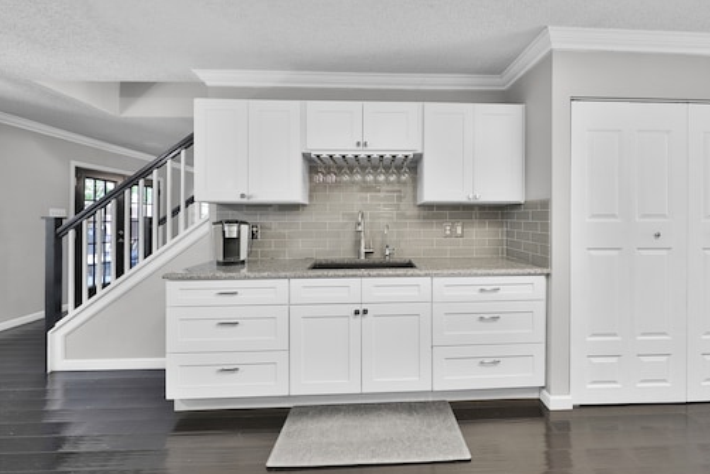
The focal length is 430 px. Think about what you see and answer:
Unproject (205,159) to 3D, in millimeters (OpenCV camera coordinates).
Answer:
(-1080, -570, 3193)

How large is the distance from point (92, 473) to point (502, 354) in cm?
240

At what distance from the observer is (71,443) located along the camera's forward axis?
2.52m

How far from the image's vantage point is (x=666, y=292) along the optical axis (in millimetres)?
2733

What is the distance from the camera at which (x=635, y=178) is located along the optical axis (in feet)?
8.87

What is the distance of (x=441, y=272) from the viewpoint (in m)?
2.81

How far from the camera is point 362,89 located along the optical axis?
11.6ft

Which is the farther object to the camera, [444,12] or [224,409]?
[224,409]

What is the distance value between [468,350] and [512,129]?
5.36ft

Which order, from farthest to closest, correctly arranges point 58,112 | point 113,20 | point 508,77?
point 58,112 > point 508,77 > point 113,20

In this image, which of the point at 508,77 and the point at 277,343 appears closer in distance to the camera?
the point at 277,343

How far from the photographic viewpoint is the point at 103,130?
18.7 feet

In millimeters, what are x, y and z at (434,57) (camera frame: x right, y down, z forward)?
(589, -1312, 3077)

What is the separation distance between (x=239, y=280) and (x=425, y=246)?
5.14 ft

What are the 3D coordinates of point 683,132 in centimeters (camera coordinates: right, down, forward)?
(218, -69, 270)

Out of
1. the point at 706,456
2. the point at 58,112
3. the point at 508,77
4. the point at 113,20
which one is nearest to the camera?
the point at 706,456

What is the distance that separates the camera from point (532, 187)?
3.01 metres

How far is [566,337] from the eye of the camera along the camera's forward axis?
9.07 ft

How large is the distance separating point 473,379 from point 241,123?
2.43 metres

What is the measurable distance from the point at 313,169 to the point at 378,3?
151 cm

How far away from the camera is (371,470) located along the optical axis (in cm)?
217

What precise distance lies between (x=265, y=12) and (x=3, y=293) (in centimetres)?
468

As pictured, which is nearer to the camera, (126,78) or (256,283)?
(256,283)
